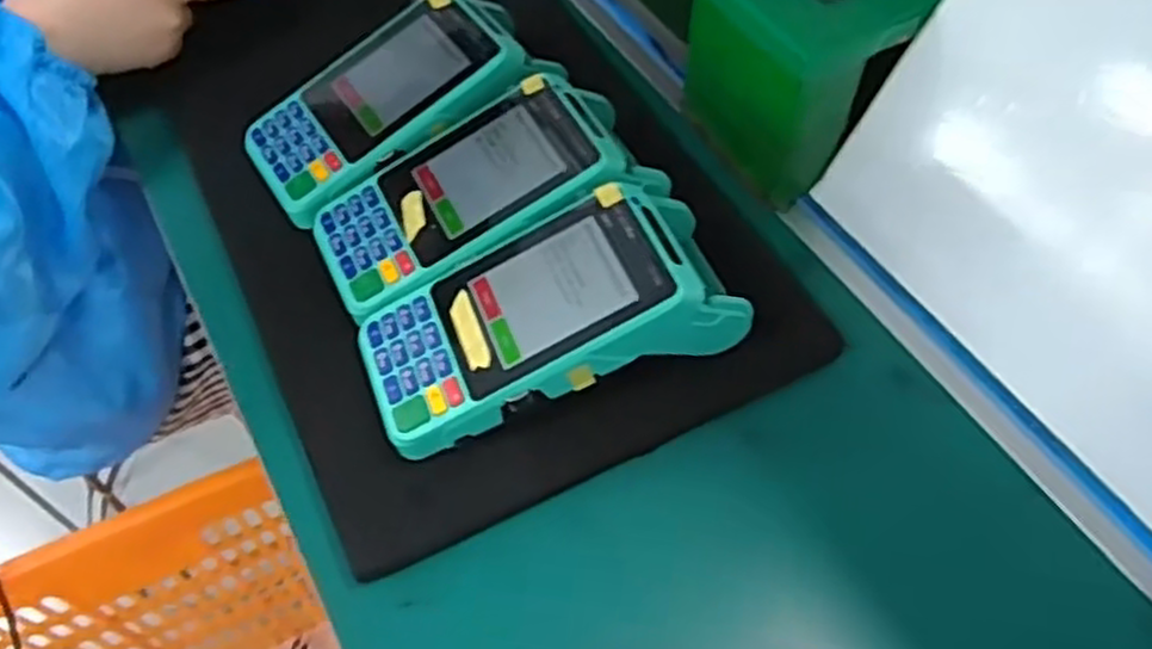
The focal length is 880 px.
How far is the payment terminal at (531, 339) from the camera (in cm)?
41.2
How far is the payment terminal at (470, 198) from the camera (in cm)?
45.2
